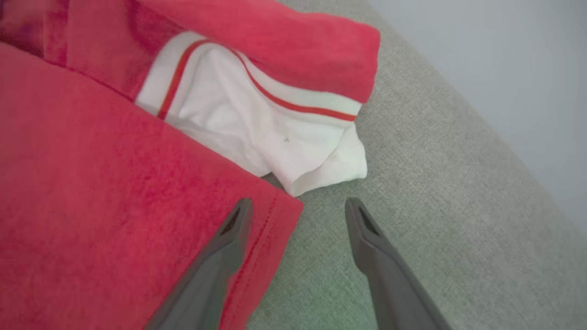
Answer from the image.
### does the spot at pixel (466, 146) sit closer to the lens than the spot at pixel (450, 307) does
No

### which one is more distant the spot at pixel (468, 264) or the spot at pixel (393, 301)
The spot at pixel (468, 264)

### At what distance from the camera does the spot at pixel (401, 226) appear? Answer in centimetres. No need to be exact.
16 cm

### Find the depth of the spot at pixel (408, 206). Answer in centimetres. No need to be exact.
16 cm

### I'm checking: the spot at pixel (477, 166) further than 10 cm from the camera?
Yes

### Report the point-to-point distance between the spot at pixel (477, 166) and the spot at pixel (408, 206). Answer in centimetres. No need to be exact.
8 cm

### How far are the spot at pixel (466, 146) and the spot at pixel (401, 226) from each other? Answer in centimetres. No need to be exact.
10 cm

